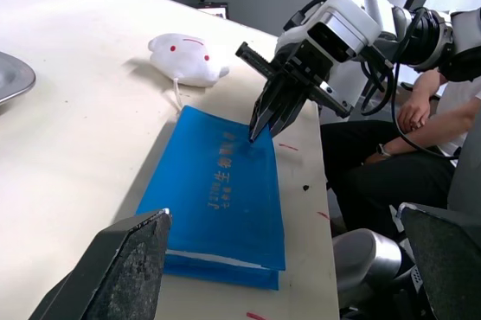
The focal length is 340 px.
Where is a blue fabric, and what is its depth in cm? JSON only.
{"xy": [214, 178], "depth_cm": 23.8}
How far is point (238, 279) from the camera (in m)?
0.19
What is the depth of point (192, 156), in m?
0.25
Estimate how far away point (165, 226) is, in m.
0.10
